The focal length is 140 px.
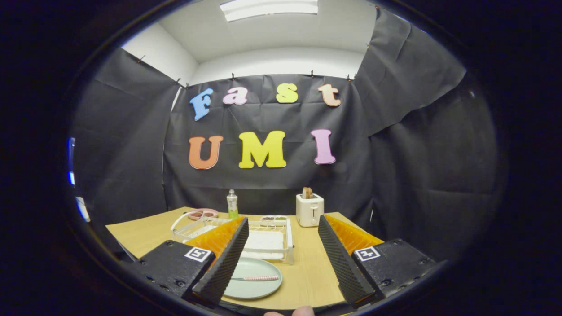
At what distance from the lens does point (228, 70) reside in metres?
1.309

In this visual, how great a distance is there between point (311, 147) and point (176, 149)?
112.4 cm

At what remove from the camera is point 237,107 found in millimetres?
1102

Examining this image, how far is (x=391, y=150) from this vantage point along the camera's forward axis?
74.0 cm

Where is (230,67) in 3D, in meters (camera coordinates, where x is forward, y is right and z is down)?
(1.323, -0.615, -1.252)

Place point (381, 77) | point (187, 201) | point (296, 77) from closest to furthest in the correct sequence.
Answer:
1. point (381, 77)
2. point (187, 201)
3. point (296, 77)

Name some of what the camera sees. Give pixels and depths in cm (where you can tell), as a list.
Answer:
- pale green plate (256, 290)
- wooden table (308, 270)
- white toaster (309, 210): 64.6 cm
- white dish rack (272, 243): 43.5 cm
- white wire basket (188, 229)
- pink dish (202, 212): 76.0 cm

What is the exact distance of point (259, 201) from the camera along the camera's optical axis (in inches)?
38.08

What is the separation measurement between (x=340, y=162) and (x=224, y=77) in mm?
1546

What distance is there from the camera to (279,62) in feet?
4.310

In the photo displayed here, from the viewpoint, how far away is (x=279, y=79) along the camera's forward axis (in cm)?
119.3

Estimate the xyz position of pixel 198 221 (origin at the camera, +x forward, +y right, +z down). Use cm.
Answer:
(50.6, -37.0, 31.9)

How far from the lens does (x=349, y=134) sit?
3.557 ft

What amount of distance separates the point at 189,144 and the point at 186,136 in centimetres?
9.7

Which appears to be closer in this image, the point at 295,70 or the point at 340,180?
the point at 340,180

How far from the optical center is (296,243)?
43.8 centimetres

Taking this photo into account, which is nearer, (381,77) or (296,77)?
(381,77)

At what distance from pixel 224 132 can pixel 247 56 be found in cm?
133.1
